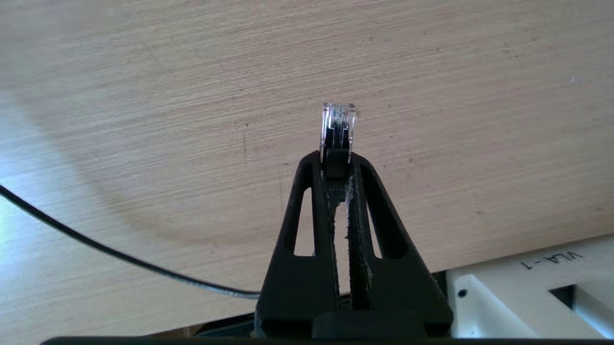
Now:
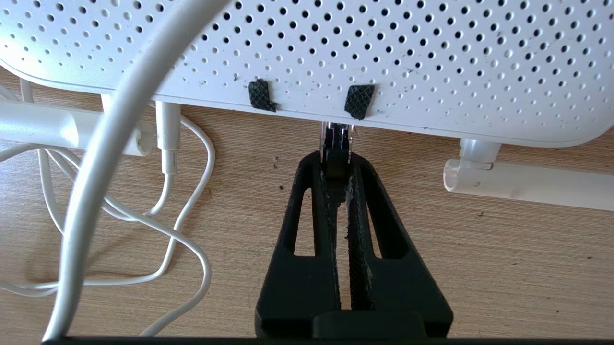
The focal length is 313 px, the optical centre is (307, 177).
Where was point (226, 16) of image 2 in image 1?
out of view
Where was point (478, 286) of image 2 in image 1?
out of view
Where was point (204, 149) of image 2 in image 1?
out of view
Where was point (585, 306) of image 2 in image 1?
out of view
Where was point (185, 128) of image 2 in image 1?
out of view
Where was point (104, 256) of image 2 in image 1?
out of view
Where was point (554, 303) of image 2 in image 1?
out of view
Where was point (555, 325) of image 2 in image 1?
out of view
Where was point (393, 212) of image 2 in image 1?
on the gripper
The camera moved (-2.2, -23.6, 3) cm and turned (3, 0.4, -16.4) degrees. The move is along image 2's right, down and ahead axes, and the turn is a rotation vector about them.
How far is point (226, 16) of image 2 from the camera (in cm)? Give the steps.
In image 1: out of view, so can't triangulate
Depth ≈ 9.4 cm
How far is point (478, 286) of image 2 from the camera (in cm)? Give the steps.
In image 1: out of view, so can't triangulate
Depth ≈ 19.0 cm
